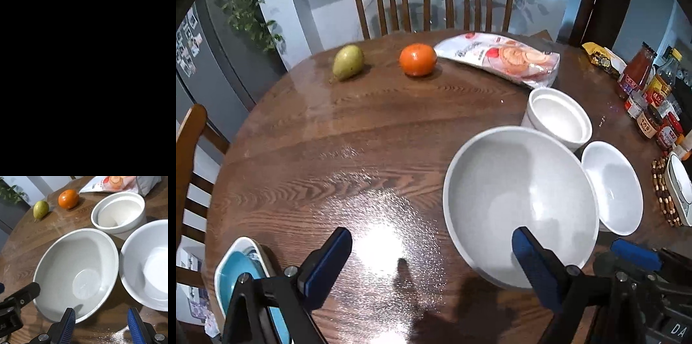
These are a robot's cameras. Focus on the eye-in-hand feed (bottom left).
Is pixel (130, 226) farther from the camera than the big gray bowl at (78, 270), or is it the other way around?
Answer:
big gray bowl at (78, 270)
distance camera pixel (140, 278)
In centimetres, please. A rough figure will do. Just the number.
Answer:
17
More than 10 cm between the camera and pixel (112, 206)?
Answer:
Yes.
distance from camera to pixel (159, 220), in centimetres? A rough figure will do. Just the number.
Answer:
16
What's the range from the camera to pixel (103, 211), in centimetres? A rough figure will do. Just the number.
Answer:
22
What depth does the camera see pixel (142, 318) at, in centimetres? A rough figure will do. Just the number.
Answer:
15
